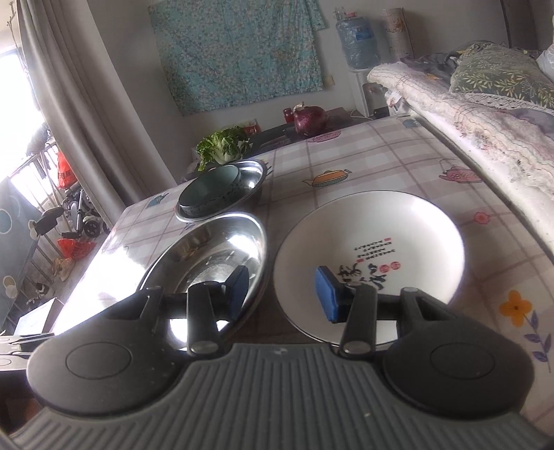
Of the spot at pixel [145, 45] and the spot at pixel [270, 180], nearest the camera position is the spot at pixel [270, 180].
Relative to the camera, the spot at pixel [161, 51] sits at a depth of 168cm.
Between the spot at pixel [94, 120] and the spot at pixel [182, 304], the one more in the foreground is the spot at pixel [182, 304].
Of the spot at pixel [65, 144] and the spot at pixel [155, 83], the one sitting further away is the spot at pixel [155, 83].
